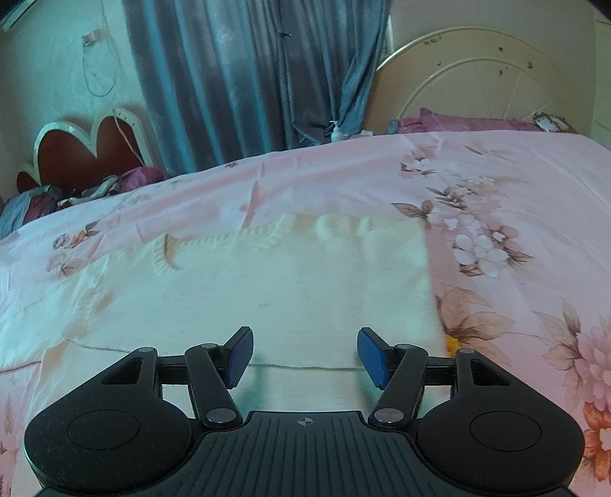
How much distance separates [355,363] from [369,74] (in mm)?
1484

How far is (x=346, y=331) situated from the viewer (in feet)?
0.666

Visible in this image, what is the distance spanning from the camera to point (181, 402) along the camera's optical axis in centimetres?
15.5

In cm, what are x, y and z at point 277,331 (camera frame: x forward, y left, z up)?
(21.2, 2.2, -5.0)

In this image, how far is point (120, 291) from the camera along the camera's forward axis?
10.78 inches

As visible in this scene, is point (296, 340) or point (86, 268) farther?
point (86, 268)

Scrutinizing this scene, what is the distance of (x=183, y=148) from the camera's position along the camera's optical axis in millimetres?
1420

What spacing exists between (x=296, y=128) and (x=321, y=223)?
1.273 m

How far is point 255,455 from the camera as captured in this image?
4.6 cm

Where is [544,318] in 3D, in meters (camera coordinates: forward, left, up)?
(0.173, -0.200, -0.045)

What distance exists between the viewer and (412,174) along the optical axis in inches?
14.66

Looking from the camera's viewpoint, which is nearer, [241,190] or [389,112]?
[241,190]

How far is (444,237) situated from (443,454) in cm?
26.4

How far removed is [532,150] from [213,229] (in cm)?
59.5

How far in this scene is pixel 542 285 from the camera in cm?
19.7

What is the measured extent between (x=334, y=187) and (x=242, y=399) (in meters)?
0.285

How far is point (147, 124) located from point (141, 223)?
4.640ft

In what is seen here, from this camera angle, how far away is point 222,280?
10.31 inches

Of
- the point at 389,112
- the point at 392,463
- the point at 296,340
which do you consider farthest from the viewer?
the point at 389,112

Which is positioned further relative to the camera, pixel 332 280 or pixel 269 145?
pixel 269 145

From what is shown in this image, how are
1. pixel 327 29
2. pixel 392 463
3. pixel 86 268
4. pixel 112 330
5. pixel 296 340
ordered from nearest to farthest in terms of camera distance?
1. pixel 392 463
2. pixel 296 340
3. pixel 112 330
4. pixel 86 268
5. pixel 327 29

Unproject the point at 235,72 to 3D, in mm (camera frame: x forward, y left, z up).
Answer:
(1199, 367, 994)

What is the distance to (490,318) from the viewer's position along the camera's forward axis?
19.2cm
